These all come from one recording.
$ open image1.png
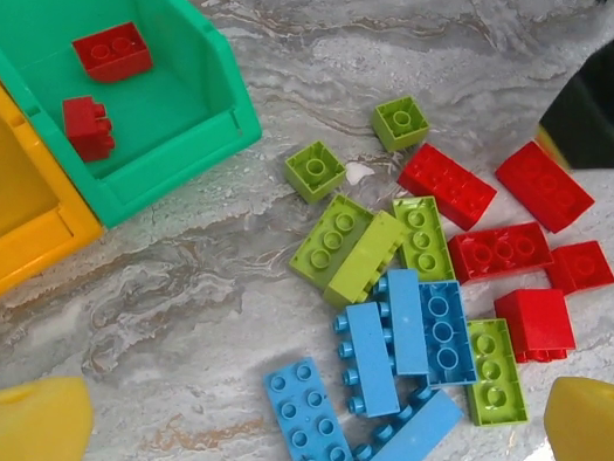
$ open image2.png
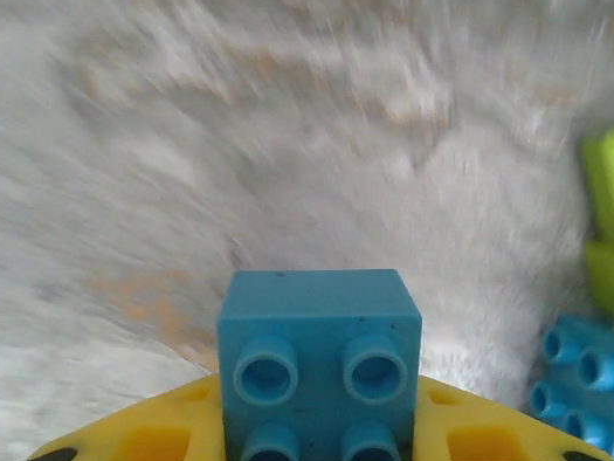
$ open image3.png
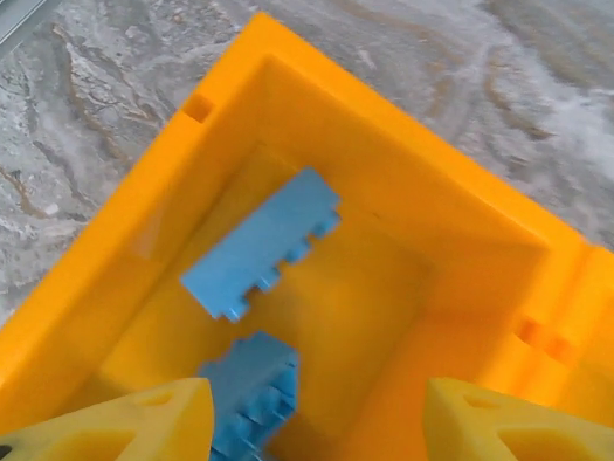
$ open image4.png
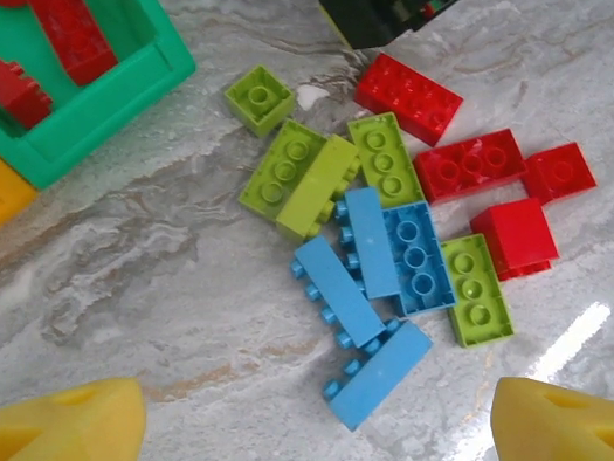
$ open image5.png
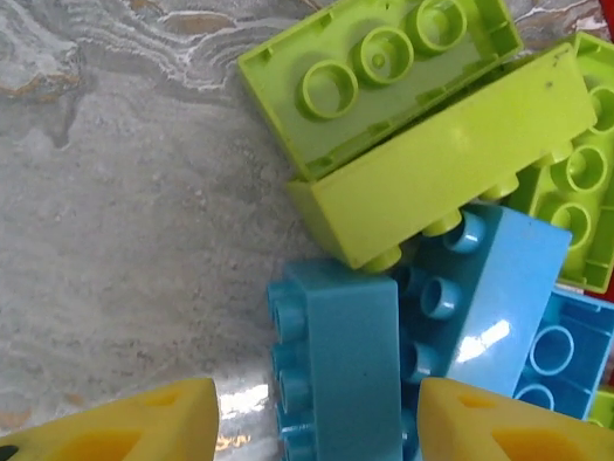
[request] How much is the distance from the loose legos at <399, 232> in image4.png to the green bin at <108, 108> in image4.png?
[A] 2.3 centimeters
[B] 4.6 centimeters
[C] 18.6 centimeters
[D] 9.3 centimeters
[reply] C
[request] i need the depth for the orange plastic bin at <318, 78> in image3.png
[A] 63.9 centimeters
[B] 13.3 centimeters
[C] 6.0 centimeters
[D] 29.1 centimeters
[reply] B
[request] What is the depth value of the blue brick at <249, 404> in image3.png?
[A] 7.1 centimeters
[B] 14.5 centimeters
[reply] B
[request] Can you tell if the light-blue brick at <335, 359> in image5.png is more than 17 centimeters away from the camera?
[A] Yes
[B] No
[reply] B
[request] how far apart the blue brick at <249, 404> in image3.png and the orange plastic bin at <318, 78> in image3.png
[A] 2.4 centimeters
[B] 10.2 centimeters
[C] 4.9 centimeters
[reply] B
